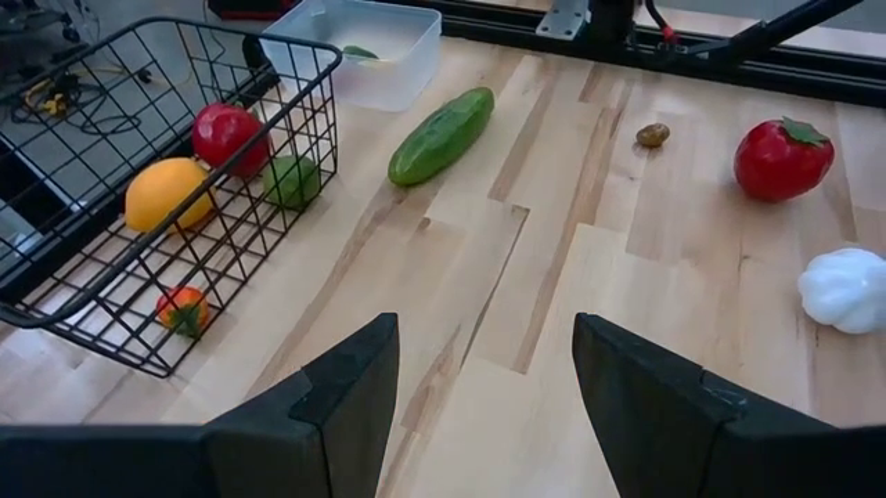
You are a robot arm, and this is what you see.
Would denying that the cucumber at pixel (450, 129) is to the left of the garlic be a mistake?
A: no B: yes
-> B
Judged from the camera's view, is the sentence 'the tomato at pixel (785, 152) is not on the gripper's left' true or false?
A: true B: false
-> A
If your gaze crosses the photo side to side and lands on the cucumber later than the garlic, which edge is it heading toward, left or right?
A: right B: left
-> B
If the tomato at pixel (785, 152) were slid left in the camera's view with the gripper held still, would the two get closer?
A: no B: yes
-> B
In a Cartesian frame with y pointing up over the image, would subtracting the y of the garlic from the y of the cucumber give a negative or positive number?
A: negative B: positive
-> B
